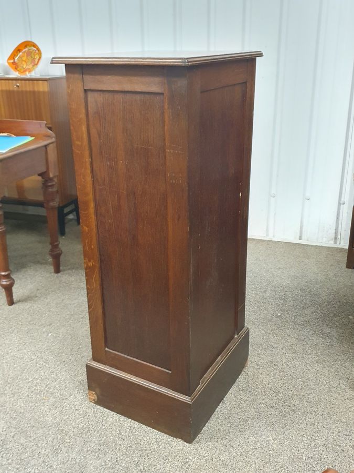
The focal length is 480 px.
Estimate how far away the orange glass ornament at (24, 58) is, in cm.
373.4
